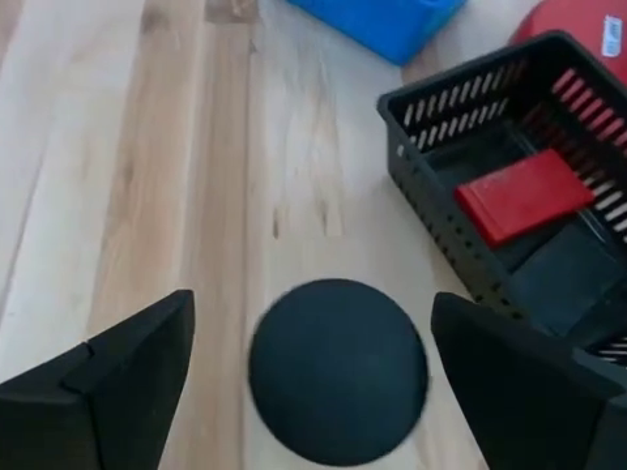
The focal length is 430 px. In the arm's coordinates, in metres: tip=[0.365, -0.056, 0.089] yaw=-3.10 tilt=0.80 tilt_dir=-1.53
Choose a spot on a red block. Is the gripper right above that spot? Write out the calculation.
Red block: at (533, 191)
Going straight down, the gripper lands at: (315, 310)
Error right in the picture ≈ 0.124 m
Error up in the picture ≈ 0.085 m
Picture right, in the arm's axes = (cos(yaw), sin(yaw)) = (cos(-3.10), sin(-3.10)) = (-0.999, -0.042)
Picture up, in the arm's axes = (-sin(yaw), cos(yaw)) = (0.042, -0.999)
Move = error right × picture right + error up × picture up = 0.124 × (-0.999, -0.042) + 0.085 × (0.042, -0.999) = (-0.120, -0.090) m
Target = tip + move = (0.365, -0.056) + (-0.120, -0.090) = (0.245, -0.146) m
Distance to move = √((-0.120)² + (-0.090)²) = 0.150 m
Lined up (within 0.02 m)? 0.150 ≥ 0.02, so no
